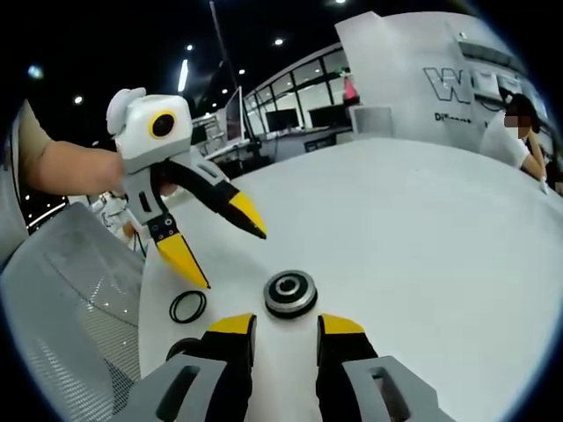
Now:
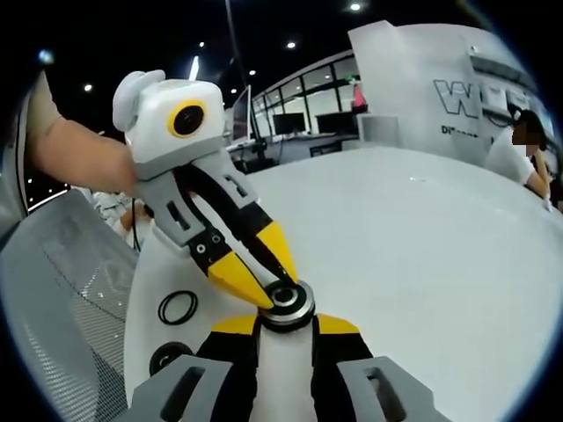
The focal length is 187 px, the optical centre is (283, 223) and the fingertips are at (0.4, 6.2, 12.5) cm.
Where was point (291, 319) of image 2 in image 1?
[295, 306]
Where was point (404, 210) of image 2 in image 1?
[398, 200]
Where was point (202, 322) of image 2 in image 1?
[212, 317]
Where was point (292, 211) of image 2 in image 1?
[289, 207]
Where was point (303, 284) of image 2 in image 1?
[304, 274]
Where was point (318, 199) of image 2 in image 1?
[314, 194]
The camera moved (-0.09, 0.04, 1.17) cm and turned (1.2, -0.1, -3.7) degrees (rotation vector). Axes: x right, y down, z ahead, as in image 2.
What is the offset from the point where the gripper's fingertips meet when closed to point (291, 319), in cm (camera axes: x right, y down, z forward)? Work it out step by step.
In image 1: (295, 306)
Lens distortion: small
Corrected for the turn = (295, 306) rotated by (-1.2, 0.1, 3.7) degrees = (290, 311)
Shift in y = 311 - 319 = -8 px, too small to triangulate
Estimated depth ~ 11.0 cm
Right of the camera ~ 0.5 cm
Down from the camera ~ 6.3 cm
Offset = (right, down, depth) - fingertips = (0.5, 6.3, 11.0) - (0.4, 6.2, 12.5) = (0.1, 0.1, -1.5) cm
If I closed now, would that point be between the fingertips? yes
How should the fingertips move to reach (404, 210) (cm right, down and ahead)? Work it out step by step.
In image 1: (398, 200)
Lens distortion: too large to triangulate
Estimated depth ~ 24.4 cm
Right of the camera ~ 18.6 cm
Down from the camera ~ -2.0 cm
Offset = (right, down, depth) - fingertips = (18.6, -2.0, 24.4) - (0.4, 6.2, 12.5) = (18.2, -8.2, 11.9) cm
If I closed now, would that point be between the fingertips? no
